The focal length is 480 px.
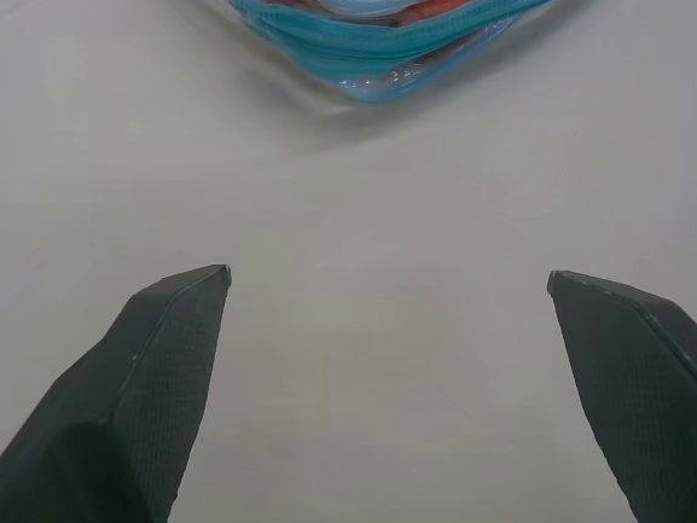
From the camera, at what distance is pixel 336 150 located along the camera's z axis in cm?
17.9

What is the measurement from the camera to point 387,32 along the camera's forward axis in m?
0.172

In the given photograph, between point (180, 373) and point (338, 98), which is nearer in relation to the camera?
point (180, 373)

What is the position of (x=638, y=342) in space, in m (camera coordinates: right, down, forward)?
(0.043, 0.012, 0.070)

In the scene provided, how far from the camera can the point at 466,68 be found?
0.611 feet

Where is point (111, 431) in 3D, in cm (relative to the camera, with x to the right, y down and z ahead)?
(-2.9, 2.1, 5.8)

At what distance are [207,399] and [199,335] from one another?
0.014m

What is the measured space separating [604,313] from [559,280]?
0.061ft

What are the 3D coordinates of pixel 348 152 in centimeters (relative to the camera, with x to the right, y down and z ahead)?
(0.0, -4.1, 17.7)

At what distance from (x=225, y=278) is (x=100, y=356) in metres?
0.039

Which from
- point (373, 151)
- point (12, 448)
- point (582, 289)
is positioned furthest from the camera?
point (373, 151)

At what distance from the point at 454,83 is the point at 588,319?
0.127 m

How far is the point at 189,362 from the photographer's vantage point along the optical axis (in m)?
0.077

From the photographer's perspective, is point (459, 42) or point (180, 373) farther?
point (459, 42)

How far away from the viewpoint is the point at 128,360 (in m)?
0.063

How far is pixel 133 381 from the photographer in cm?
6.1

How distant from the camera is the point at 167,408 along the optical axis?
6.9 centimetres

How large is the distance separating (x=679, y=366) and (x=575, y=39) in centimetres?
16.5

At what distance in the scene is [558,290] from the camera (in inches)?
3.84

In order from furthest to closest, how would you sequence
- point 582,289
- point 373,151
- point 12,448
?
point 373,151 > point 582,289 > point 12,448

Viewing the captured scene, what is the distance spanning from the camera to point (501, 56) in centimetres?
18.6

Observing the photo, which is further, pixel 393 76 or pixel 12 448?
pixel 393 76
